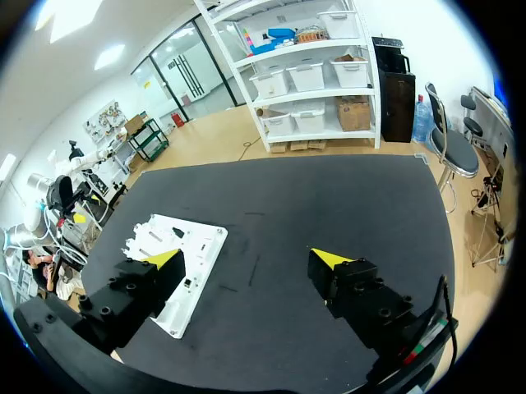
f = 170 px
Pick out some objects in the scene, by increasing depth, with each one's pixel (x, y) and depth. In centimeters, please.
- white plastic panel: [201, 245], 34.9 cm
- white plastic bin: [353, 74], 85.7 cm
- white plastic bin: [306, 75], 102.8 cm
- cardboard box: [353, 112], 112.4 cm
- white plastic bin: [270, 83], 116.3 cm
- white plastic bin: [309, 115], 127.3 cm
- white plastic bin: [279, 125], 143.6 cm
- cardboard box: [315, 144], 143.9 cm
- cardboard box: [302, 144], 150.7 cm
- cardboard box: [278, 148], 161.5 cm
- cardboard box: [136, 122], 248.7 cm
- cardboard box: [136, 161], 294.1 cm
- red fire extinguisher box: [176, 117], 322.5 cm

